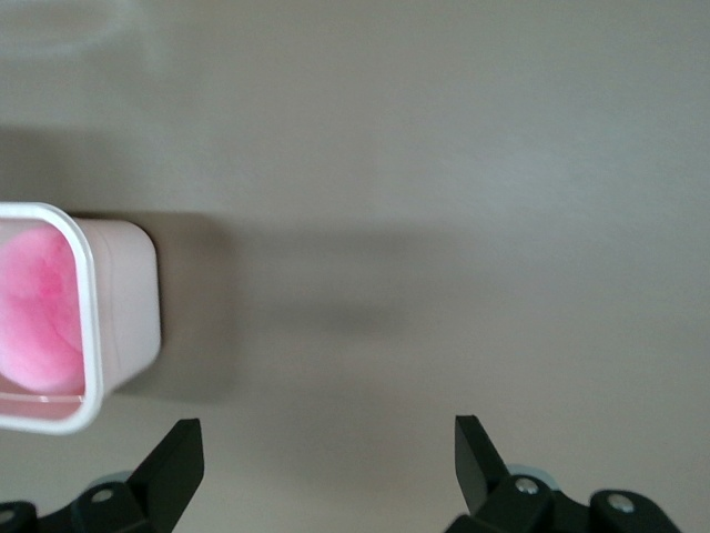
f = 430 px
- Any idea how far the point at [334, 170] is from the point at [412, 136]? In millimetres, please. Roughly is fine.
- 94 millimeters.
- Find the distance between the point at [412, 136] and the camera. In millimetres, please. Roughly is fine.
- 461 millimeters.
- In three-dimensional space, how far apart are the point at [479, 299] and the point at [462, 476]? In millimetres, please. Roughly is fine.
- 349 millimeters.
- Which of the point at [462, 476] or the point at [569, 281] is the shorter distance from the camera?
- The point at [462, 476].
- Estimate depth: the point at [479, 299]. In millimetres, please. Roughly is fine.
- 470 millimeters.
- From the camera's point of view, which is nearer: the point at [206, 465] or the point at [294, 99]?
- The point at [294, 99].
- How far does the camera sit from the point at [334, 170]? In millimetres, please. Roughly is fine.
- 485 millimeters.
